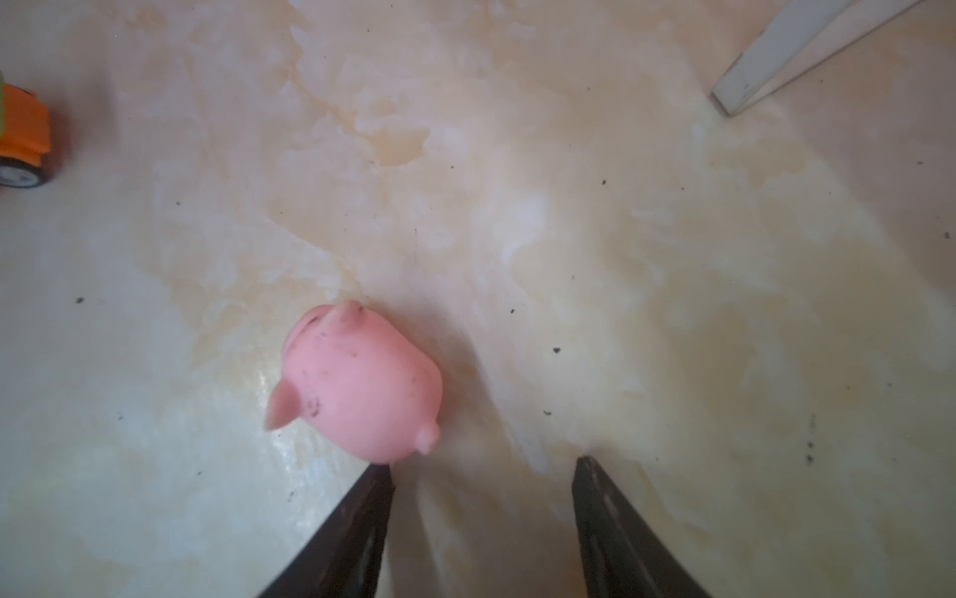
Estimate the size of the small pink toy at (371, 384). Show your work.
Physical size ≈ 4.2 cm
Edge pixels: (282, 356), (439, 406)
Size in the image = sqrt((439 - 282)^2 + (406 - 356)^2) = 165 px
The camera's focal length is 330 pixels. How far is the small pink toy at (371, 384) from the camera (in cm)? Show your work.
Distance from the camera = focal length * physical size / size in the image = 330 * 4.2 / 165 = 8.4 cm
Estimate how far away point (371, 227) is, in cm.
11.5
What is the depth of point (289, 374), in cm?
8.3
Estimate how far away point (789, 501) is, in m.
0.099
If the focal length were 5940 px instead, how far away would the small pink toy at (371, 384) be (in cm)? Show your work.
Distance from the camera = focal length * physical size / size in the image = 5940 * 4.2 / 165 = 151.2 cm
